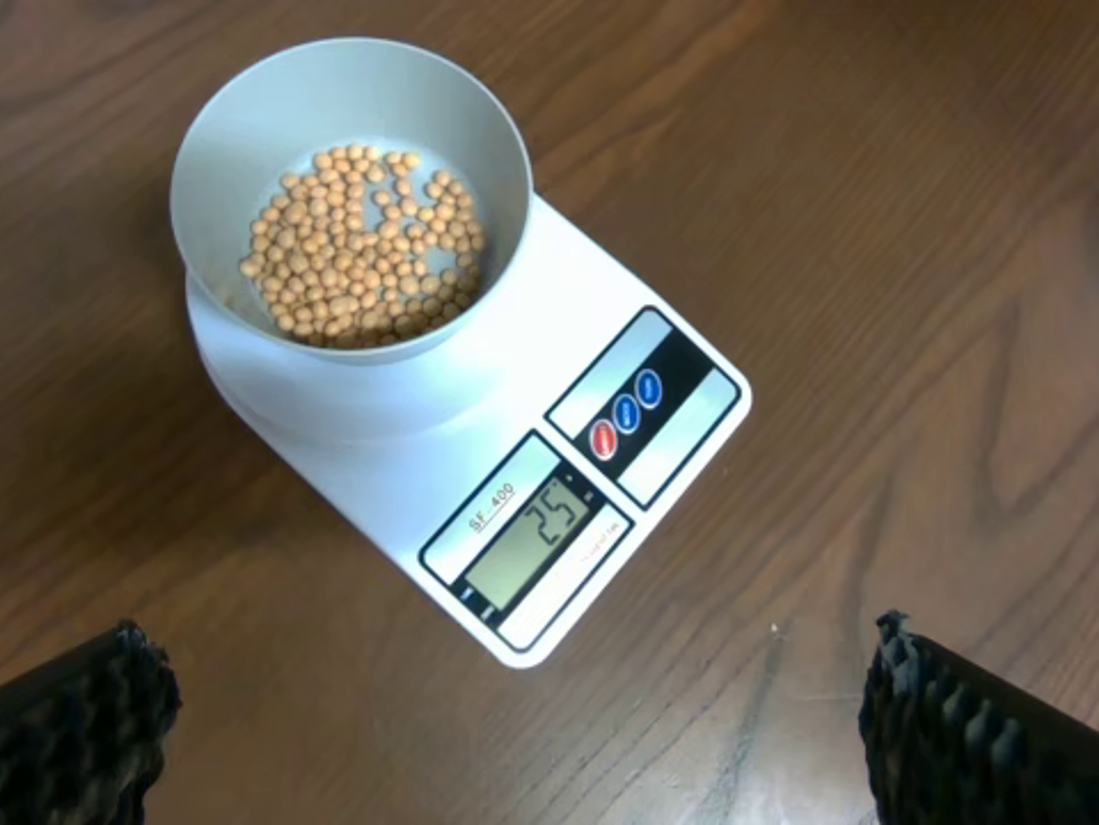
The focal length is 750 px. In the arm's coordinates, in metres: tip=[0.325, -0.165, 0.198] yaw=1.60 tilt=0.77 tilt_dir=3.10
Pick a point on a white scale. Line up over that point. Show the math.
White scale: pixel (507, 450)
Spot straight below the gripper: (481, 657)
Gap right in the image ≈ 0.008 m
Gap up in the image ≈ 0.077 m
Image right, in the arm's axes = (cos(yaw), sin(yaw)) = (cos(1.60), sin(1.60)) = (-0.029, 1.000)
Image up, in the arm's axes = (-sin(yaw), cos(yaw)) = (-1.000, -0.029)
Move = gap right × image right + gap up × image up = 0.008 × (-0.029, 1.000) + 0.077 × (-1.000, -0.029) = (-0.077, 0.006) m
New position = tip + move = (0.325, -0.165) + (-0.077, 0.006) = (0.248, -0.159) m
Length of the move = √((-0.077)² + 0.006²) = 0.077 m
Lined up before moving (within 0.02 m)? 0.077 ≥ 0.02, so no
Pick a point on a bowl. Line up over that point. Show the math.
Bowl: pixel (356, 90)
Spot straight below the gripper: (481, 657)
Gap right in the image ≈ -0.051 m
Gap up in the image ≈ 0.198 m
Image right, in the arm's axes = (cos(yaw), sin(yaw)) = (cos(1.60), sin(1.60)) = (-0.029, 1.000)
Image up, in the arm's axes = (-sin(yaw), cos(yaw)) = (-1.000, -0.029)
Move = gap right × image right + gap up × image up = -0.051 × (-0.029, 1.000) + 0.198 × (-1.000, -0.029) = (-0.197, -0.057) m
New position = tip + move = (0.325, -0.165) + (-0.197, -0.057) = (0.128, -0.222) m
Length of the move = √((-0.197)² + (-0.057)²) = 0.205 m
Lined up before moving (within 0.02 m)? 0.205 ≥ 0.02, so no
